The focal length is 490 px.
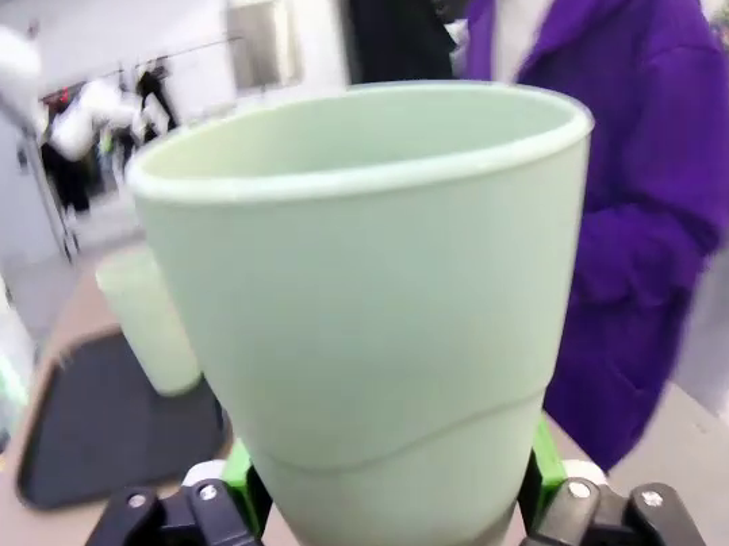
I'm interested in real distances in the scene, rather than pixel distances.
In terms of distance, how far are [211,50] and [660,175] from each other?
400.0cm

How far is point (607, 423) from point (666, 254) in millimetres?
265

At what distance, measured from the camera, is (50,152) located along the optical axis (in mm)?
3350

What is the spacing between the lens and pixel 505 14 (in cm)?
55.5

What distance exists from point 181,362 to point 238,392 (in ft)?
1.633

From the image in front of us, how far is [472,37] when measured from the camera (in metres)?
0.626

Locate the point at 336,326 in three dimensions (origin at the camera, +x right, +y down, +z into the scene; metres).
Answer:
(-0.004, 0.007, 0.061)

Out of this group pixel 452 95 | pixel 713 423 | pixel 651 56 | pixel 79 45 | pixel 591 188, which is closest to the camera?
pixel 452 95

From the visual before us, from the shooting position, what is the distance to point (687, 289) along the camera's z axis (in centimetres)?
45.6

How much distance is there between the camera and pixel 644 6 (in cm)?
38.9

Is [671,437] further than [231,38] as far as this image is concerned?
No

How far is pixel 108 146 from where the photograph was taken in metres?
0.937

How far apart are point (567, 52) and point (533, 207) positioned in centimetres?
49.9

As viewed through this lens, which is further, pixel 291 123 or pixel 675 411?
pixel 675 411

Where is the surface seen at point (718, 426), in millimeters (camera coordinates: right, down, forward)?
(1251, 543, 1363)

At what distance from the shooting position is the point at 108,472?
0.424 m

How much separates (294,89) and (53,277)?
2.561 metres

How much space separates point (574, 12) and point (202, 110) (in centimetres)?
389.3

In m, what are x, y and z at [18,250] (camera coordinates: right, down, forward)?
(-3.012, -0.208, 3.532)

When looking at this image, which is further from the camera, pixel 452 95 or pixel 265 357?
pixel 452 95

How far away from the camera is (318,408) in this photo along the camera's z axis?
0.071m

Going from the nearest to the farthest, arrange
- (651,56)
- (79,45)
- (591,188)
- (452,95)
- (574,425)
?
(452,95) < (651,56) < (591,188) < (574,425) < (79,45)

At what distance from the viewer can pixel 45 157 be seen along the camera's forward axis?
3344mm
